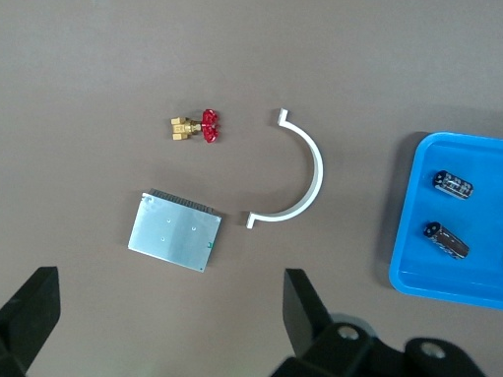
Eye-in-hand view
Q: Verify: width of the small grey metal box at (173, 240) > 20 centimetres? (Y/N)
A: N.
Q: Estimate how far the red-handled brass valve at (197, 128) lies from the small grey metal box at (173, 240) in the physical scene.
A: 18.3 centimetres.
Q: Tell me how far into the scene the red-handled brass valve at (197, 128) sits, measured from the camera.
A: 59.4 centimetres.
